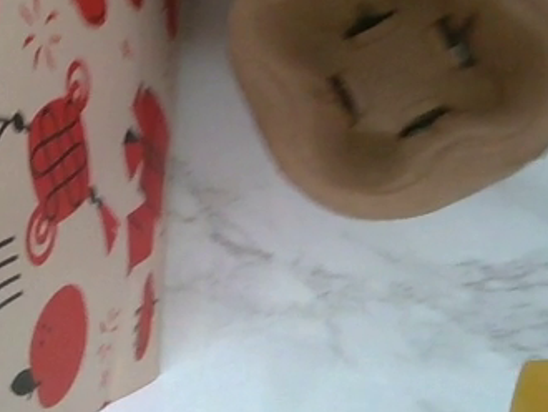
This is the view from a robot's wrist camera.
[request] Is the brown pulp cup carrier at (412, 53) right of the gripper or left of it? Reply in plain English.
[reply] For the brown pulp cup carrier at (412, 53), it's right.
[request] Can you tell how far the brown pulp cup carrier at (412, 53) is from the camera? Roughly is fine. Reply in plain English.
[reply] It's 254 mm away.
